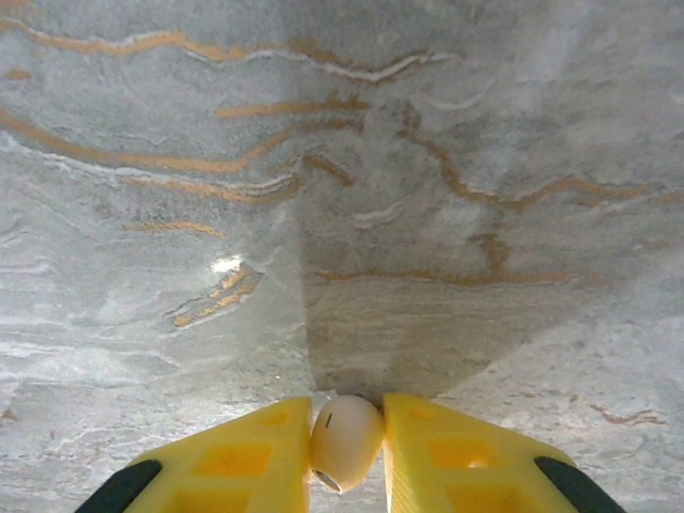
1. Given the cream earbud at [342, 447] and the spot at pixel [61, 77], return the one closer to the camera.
spot at pixel [61, 77]
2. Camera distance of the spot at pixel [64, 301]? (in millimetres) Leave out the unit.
86
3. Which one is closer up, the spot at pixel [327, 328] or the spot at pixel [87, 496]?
spot at pixel [327, 328]
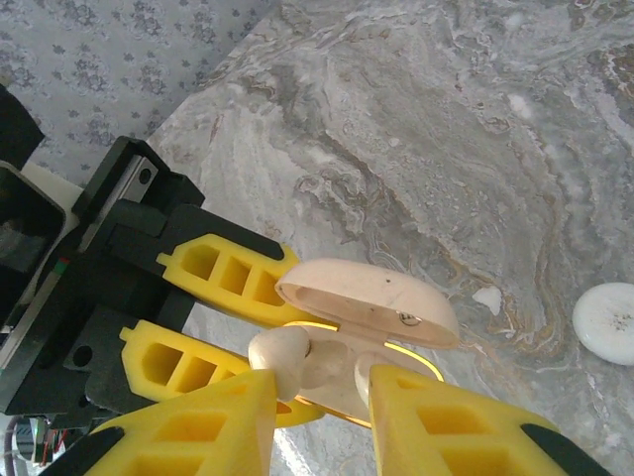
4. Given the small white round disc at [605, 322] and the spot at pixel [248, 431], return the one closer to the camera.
spot at pixel [248, 431]
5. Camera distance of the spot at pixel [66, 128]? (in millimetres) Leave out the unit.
554
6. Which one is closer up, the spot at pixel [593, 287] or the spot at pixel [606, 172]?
spot at pixel [593, 287]
